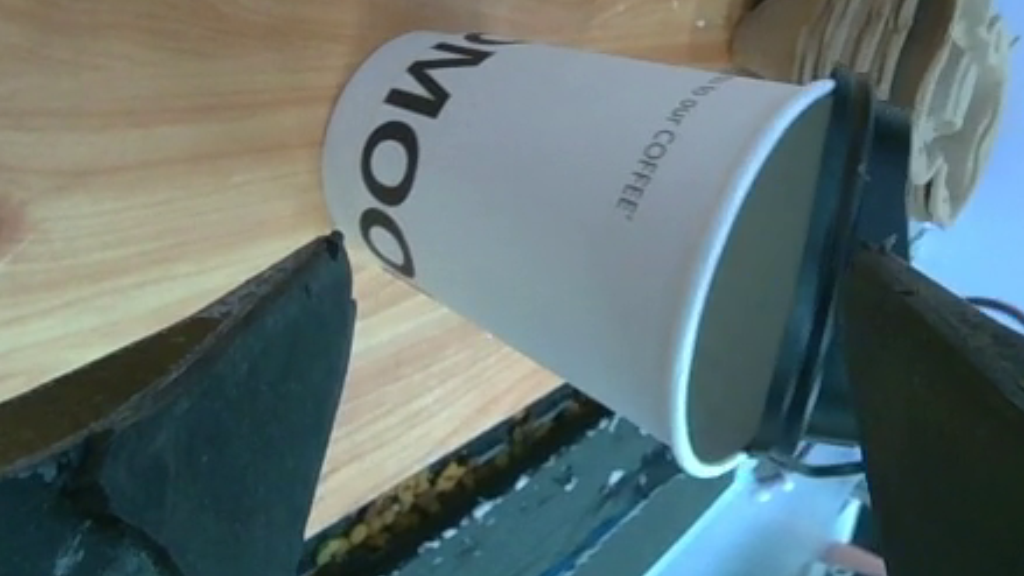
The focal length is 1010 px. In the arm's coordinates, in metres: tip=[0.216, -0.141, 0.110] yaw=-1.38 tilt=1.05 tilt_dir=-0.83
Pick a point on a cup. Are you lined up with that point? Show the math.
Cup: at (584, 187)
Where the gripper would land if lowered vertically: (160, 96)
Offset right in the picture ≈ 0.039 m
Offset up in the picture ≈ -0.014 m
Picture right, in the arm's axes = (cos(yaw), sin(yaw)) = (cos(-1.38), sin(-1.38)) = (0.190, -0.982)
Picture up, in the arm's axes = (-sin(yaw), cos(yaw)) = (0.982, 0.190)
Move = offset right · picture right + offset up · picture up = 0.039 · (0.190, -0.982) + (-0.014) · (0.982, 0.190) = (-0.006, -0.041) m
New position = tip + move = (0.216, -0.141) + (-0.006, -0.041) = (0.210, -0.182) m
Length of the move = √((-0.006)² + (-0.041)²) = 0.041 m
Lined up (within 0.02 m)? 0.041 ≥ 0.02, so no
